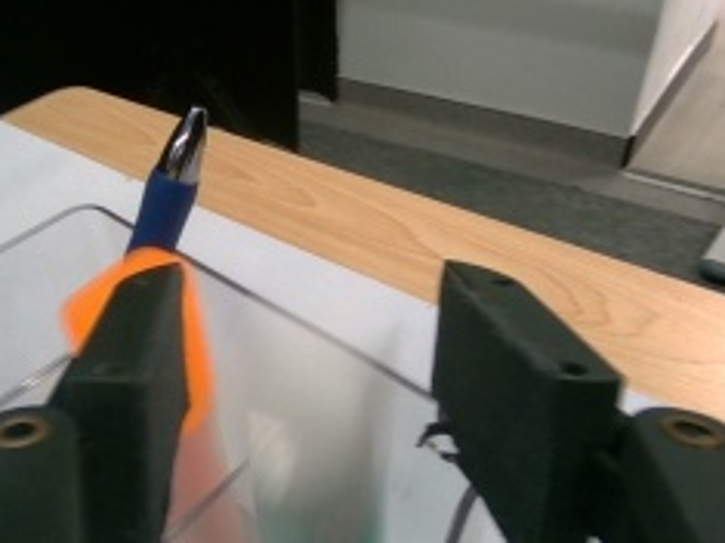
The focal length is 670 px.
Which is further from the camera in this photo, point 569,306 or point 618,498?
point 569,306

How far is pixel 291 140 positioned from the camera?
56.04 inches

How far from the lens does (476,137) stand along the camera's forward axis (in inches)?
68.19

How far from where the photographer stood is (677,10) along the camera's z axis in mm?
1499

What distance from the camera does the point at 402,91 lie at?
1.777 metres

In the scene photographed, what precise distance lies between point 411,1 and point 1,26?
3.204 ft

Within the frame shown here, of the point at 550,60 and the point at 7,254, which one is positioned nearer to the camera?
the point at 7,254

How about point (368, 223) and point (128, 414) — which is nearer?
point (128, 414)

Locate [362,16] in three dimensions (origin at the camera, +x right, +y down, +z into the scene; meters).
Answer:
(-0.006, -0.645, 1.728)

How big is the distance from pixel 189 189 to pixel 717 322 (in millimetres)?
262

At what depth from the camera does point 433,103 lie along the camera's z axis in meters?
1.745

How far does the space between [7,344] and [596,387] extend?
147 mm

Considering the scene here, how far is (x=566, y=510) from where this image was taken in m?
0.077

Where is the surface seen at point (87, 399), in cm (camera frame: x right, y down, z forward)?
(-3.0, 1.4, 7.0)

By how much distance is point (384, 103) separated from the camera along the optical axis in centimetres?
182.0

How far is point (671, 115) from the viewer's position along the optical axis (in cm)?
176.7

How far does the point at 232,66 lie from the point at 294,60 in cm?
14.2

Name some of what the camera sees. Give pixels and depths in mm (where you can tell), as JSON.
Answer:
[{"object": "orange marker", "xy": [195, 359]}, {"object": "blue pen", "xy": [168, 186], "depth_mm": 137}]
